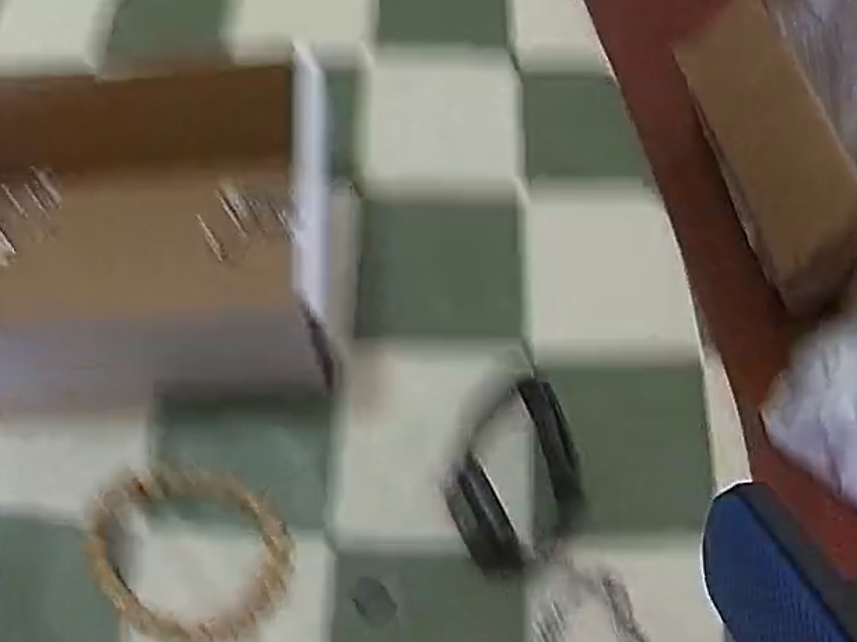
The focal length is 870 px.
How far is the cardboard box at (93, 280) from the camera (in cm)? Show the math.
Actual size ≈ 13.6 cm
Edge pixels: (80, 78), (101, 403)
Size in the image = √((101 - 80)² + (403 - 78)²) = 326 px
Distance from the camera = focal length · actual size / size in the image = 870 · 13.6 / 326 = 36.3 cm
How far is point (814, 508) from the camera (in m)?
0.685
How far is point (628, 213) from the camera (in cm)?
37.1
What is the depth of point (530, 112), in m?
0.403
